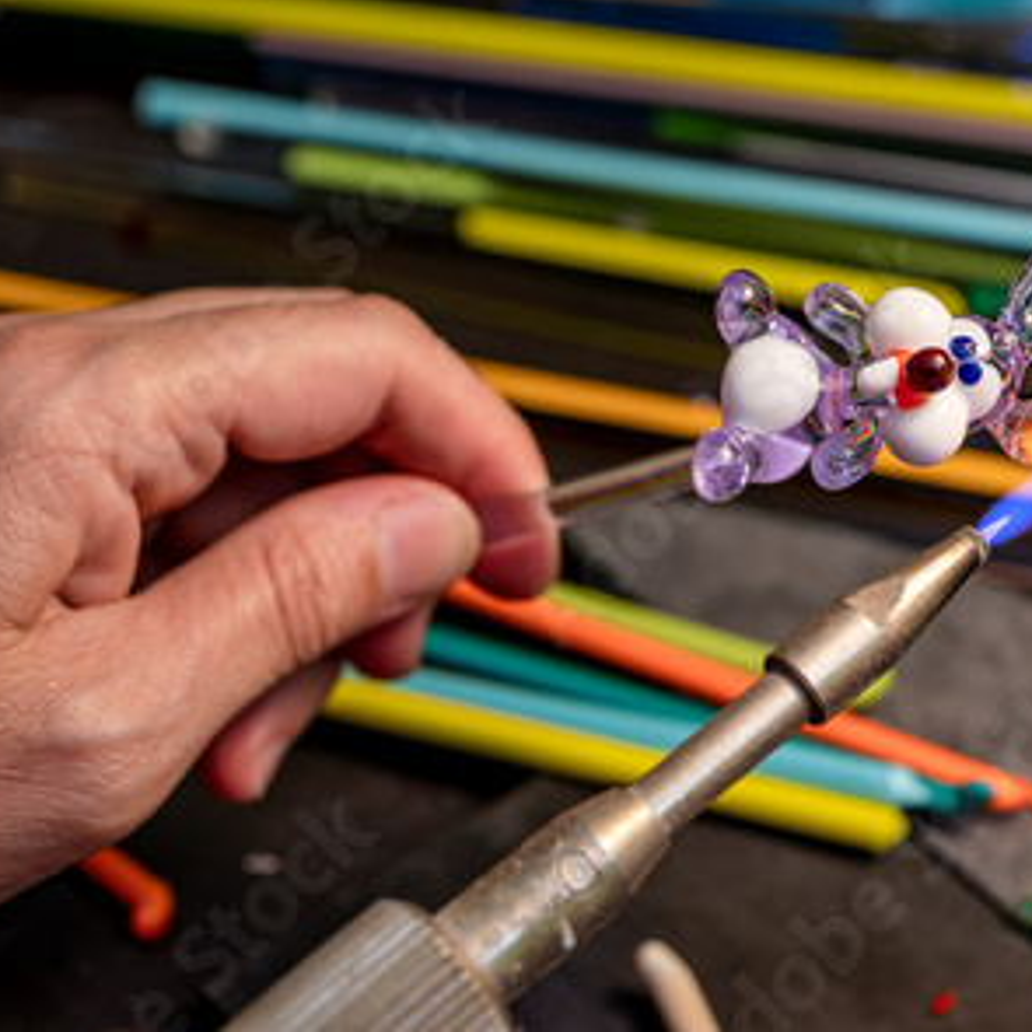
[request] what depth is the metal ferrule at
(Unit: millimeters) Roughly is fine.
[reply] about 290mm
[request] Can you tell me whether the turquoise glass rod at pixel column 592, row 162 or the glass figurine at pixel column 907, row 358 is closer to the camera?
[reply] the glass figurine
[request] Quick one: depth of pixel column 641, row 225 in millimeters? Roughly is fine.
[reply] about 551mm
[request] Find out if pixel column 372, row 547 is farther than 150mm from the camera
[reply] yes
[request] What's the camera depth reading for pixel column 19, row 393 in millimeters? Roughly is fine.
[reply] about 349mm
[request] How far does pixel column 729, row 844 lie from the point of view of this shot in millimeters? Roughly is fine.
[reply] about 414mm
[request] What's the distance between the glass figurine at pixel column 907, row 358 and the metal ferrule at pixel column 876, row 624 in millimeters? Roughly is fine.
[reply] about 41mm
